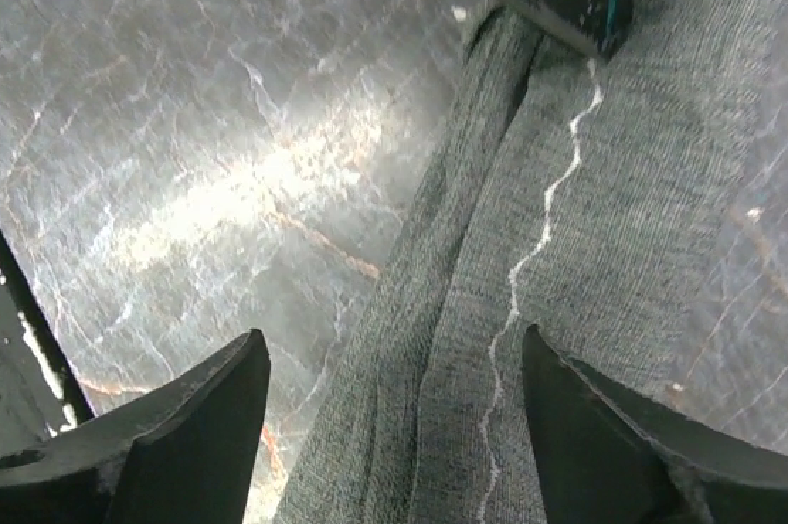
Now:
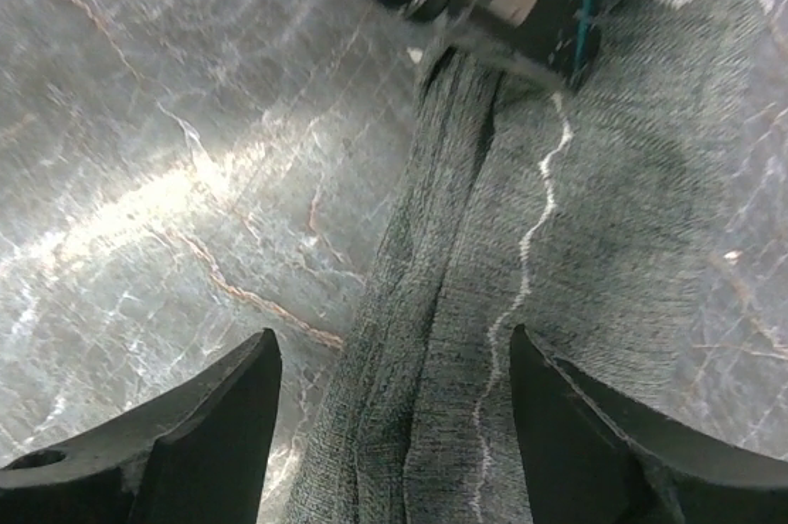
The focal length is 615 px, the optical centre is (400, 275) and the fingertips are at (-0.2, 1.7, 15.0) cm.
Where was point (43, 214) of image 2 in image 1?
[126, 142]
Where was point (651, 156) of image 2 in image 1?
[672, 116]
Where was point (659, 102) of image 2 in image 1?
[682, 65]
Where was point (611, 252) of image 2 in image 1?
[627, 203]
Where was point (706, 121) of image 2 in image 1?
[725, 83]
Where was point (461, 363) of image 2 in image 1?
[480, 297]
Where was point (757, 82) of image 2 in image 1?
[785, 47]
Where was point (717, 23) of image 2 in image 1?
out of view
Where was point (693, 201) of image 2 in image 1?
[709, 159]
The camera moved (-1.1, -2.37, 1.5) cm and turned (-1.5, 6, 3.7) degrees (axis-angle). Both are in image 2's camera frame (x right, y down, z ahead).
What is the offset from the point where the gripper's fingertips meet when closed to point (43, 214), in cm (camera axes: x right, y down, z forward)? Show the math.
Match in image 1: (126, 142)
Lens distortion: small
With the camera's turn undone = (126, 142) rotated by (1.5, -6, -3.7) degrees = (34, 138)
Disparity in y = 138 - 214 = -76 px
Pixels from centre = 138 - 275 = -137 px
Depth = (focal length * move down - pixels from centre * move ahead) / disparity = (615 * (-2.37) - (-137) * 1.5) / (-76) = (-1457.55 - (-205.5)) / (-76) = -1252.05 / (-76) = 16.5 cm
Right of the camera = (x - centre x) * depth / focal length = (43 - 400) * 16.5 / 615 = -9.6 cm
Down from the camera = (y - centre y) * depth / focal length = (214 - 275) * 16.5 / 615 = -1.6 cm
From the fingertips = (right, down, depth) - fingertips = (-9.6, -1.6, 16.5) - (-0.2, 1.7, 15.0) = (-9.4, -3.3, 1.5) cm
Between the fingers? no
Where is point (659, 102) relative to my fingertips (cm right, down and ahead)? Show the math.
Match in image 1: (682, 65)
Lens distortion: small
With the camera's turn undone = (682, 65) rotated by (1.5, -6, -3.7) degrees = (596, 40)
Disparity in x = 596 - 659 = -63 px
Pixels from centre = 596 - 400 = 196 px
Depth = (focal length * move right - pixels from centre * move ahead) / disparity = (615 * (-1.1) - 196 * 1.5) / (-63) = (-676.5 - 294) / (-63) = -970.5 / (-63) = 15.4 cm
Right of the camera = (x - centre x) * depth / focal length = (659 - 400) * 15.4 / 615 = 6.5 cm
Down from the camera = (y - centre y) * depth / focal length = (102 - 275) * 15.4 / 615 = -4.3 cm
From the fingertips = (right, down, depth) - fingertips = (6.5, -4.3, 15.4) - (-0.2, 1.7, 15.0) = (6.7, -6.0, 0.4) cm
Between the fingers? no
